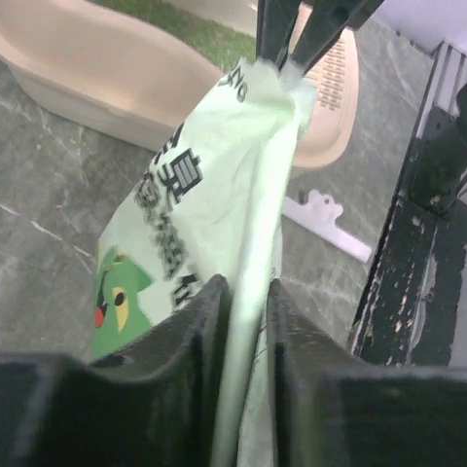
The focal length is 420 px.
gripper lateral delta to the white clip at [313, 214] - 5.8 centimeters right
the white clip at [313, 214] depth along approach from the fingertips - 23.7 centimeters
